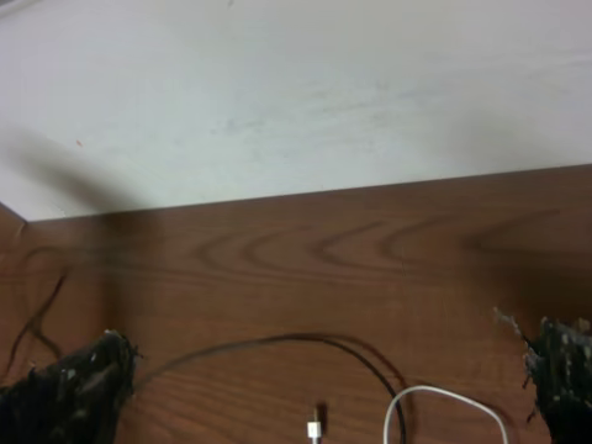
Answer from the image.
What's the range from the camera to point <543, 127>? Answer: roughly 0.428 m
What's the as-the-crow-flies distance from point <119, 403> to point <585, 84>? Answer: roughly 0.471 m
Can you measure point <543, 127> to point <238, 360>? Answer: roughly 0.442 m
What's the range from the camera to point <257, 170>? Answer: roughly 0.599 m
